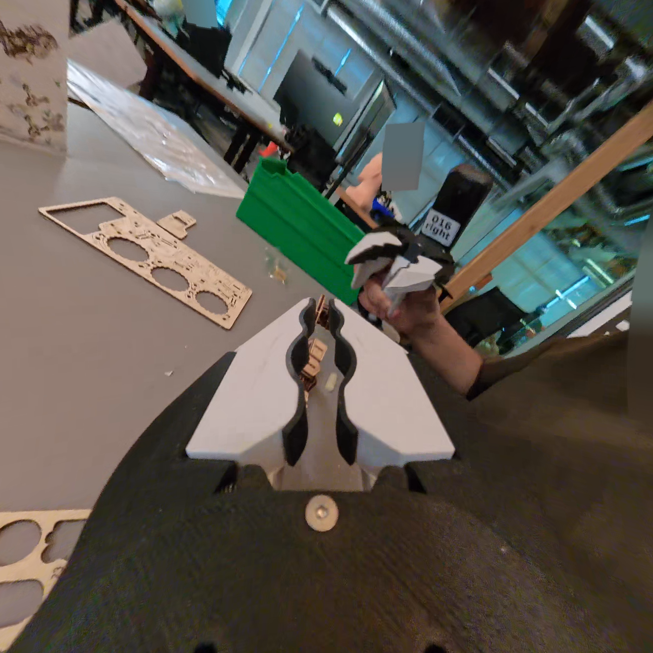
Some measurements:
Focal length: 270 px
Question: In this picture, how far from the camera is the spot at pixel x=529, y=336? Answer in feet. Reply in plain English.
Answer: Somewhere near 14.2 ft.

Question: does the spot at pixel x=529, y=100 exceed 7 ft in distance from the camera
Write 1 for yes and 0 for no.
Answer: 1

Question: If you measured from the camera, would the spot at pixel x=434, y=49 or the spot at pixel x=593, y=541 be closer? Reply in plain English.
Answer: The spot at pixel x=593, y=541 is in front.

